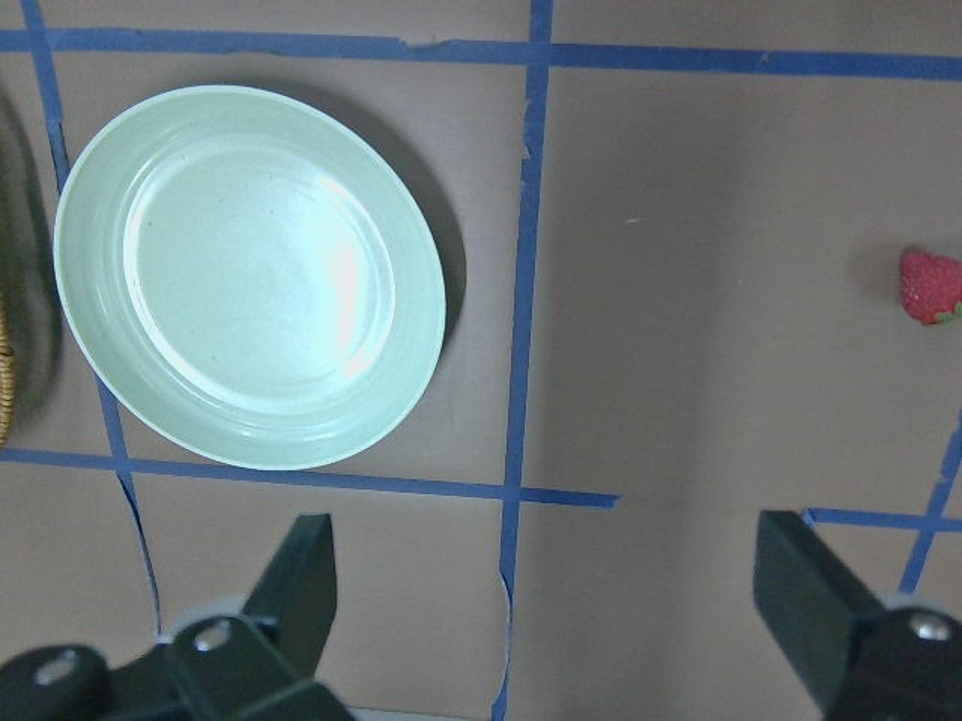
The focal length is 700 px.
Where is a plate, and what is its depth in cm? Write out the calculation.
Position in the image: (248, 269)
Endpoints: (102, 130), (396, 424)
Span in the image = √((396 − 102)² + (424 − 130)²) = 416 px
Actual span ≈ 19.6 cm
Depth = focal length × actual span ÷ span in the image = 700 × 19.6 ÷ 416 = 33.0 cm
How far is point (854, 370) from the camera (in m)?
0.366
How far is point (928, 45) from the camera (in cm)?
30.4
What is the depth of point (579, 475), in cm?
40.5
